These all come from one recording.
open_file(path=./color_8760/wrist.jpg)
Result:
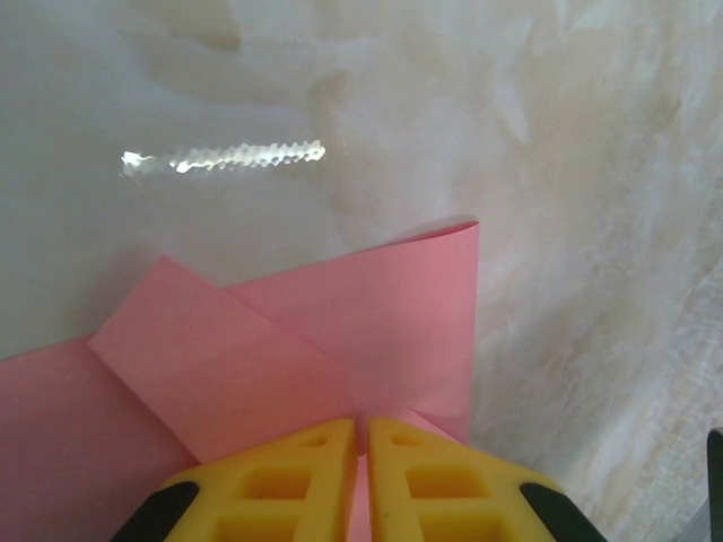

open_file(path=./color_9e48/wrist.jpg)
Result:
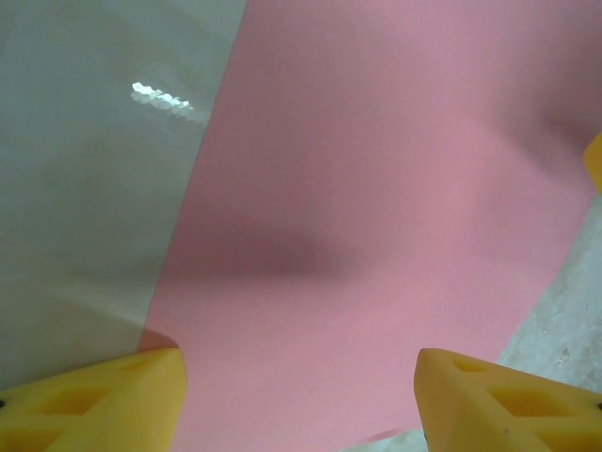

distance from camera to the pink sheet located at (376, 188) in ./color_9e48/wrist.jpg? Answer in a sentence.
Along the camera's viewing axis, the pink sheet located at (376, 188) in ./color_9e48/wrist.jpg is 11.0 centimeters out.

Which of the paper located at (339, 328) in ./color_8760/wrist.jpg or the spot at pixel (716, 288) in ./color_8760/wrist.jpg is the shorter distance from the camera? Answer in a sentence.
Out of the paper located at (339, 328) in ./color_8760/wrist.jpg and the spot at pixel (716, 288) in ./color_8760/wrist.jpg, closest to the camera is the paper located at (339, 328) in ./color_8760/wrist.jpg.

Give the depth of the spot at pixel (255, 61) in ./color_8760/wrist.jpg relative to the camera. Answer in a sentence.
The distance from the camera to the spot at pixel (255, 61) in ./color_8760/wrist.jpg comes out to 6.1 centimeters.

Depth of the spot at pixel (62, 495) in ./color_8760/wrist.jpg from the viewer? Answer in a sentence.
In camera coordinates, the spot at pixel (62, 495) in ./color_8760/wrist.jpg has a depth of 6.1 centimeters.

